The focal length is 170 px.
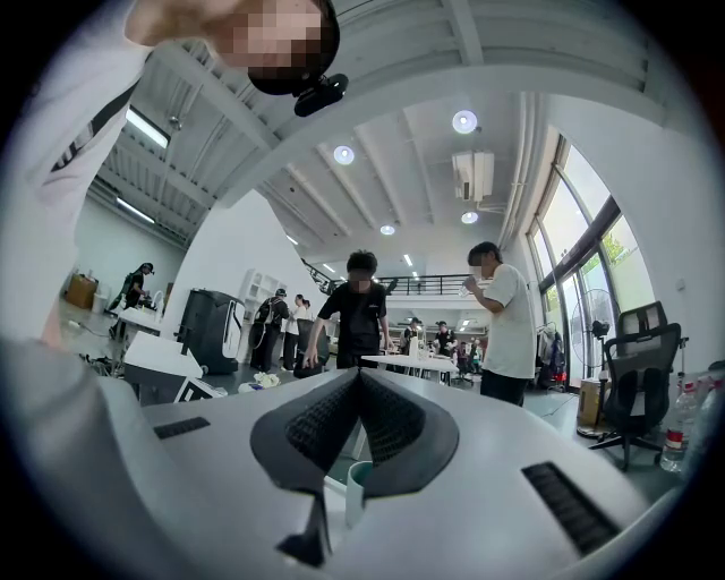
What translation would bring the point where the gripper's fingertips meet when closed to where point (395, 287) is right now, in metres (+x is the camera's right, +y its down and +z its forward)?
(1.331, -0.055, 6.609)

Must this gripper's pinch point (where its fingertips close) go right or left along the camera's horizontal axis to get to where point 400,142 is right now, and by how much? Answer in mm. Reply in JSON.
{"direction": "right", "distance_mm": 1016}

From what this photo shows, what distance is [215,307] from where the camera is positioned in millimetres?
1691

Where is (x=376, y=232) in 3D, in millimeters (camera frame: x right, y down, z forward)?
(628, -2433, 7422)

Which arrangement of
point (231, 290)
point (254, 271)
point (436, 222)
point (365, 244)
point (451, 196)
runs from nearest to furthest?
point (231, 290) < point (254, 271) < point (451, 196) < point (436, 222) < point (365, 244)

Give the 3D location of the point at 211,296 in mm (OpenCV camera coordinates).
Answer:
(-1839, 110, 1681)

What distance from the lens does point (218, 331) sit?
5.526 ft

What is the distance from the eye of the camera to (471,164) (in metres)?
3.203

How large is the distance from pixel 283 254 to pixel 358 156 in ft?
11.722

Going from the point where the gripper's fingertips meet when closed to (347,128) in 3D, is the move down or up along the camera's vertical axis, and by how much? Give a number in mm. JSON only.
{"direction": "up", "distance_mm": 1300}

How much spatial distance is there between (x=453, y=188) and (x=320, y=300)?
18.488 ft

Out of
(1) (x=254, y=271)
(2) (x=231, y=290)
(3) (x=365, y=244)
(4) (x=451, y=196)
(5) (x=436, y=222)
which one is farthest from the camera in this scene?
(3) (x=365, y=244)

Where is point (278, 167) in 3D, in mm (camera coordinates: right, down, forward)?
(-867, -1236, 1441)

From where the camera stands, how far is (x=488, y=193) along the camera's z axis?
12.280 feet

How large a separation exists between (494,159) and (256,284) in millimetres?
6349

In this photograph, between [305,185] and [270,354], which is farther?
[305,185]

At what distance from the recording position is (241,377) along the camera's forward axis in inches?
75.16

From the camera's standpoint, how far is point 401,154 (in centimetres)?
405.8

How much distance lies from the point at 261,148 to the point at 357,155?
13.226 feet

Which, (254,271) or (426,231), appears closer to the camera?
(254,271)

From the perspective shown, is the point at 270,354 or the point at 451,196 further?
the point at 451,196

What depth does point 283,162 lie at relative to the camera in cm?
139.1

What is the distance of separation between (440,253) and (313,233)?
18.995 feet

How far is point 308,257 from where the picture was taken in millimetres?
8742

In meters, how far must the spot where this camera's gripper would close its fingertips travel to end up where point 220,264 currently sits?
3.343

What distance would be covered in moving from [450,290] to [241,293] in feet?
19.816

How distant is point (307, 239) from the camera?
8407 mm
